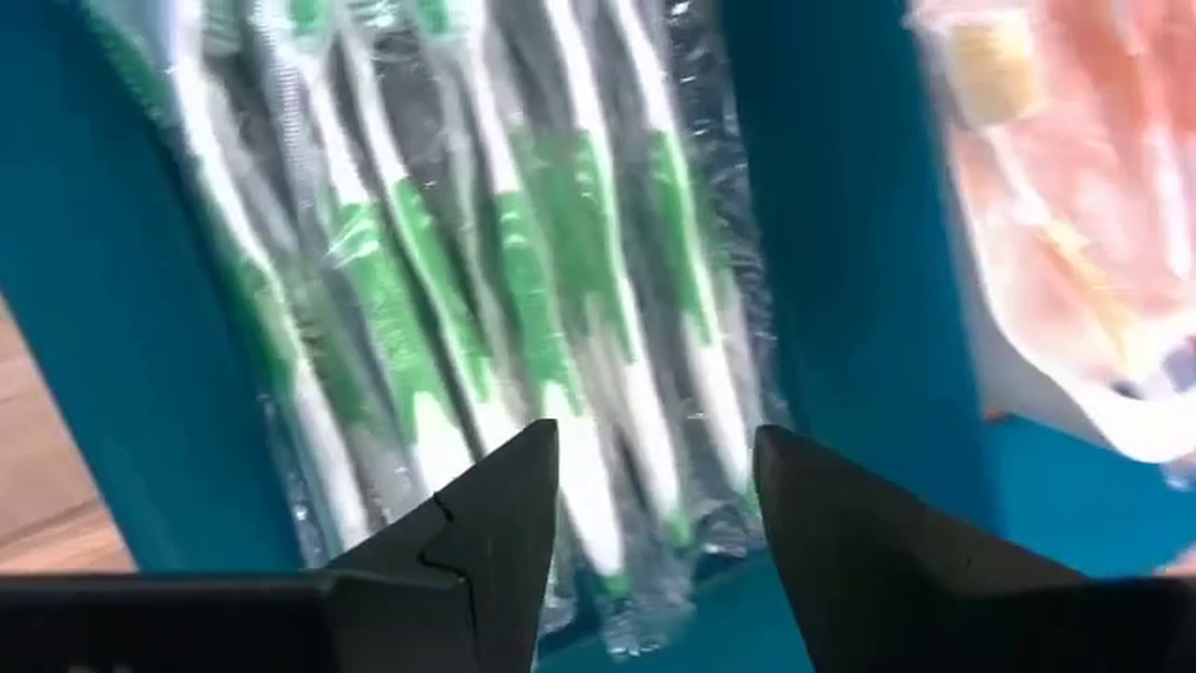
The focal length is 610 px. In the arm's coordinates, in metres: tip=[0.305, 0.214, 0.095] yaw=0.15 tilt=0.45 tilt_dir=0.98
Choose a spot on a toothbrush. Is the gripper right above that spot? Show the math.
Toothbrush: at (550, 367)
Where the gripper would land: (579, 410)
Gap right in the image ≈ -0.008 m
Gap up in the image ≈ 0.011 m
Image right, in the arm's axes = (cos(yaw), sin(yaw)) = (cos(0.15), sin(0.15)) = (0.989, 0.149)
Image up, in the arm's axes = (-sin(yaw), cos(yaw)) = (-0.149, 0.989)
Move = gap right × image right + gap up × image up = -0.008 × (0.989, 0.149) + 0.011 × (-0.149, 0.989) = (-0.010, 0.010) m
Goal = tip + move = (0.305, 0.214) + (-0.010, 0.010) = (0.295, 0.224) m
Distance to move = √((-0.010)² + 0.010²) = 0.014 m
Lined up (within 0.02 m)? 0.014 < 0.02, so yes
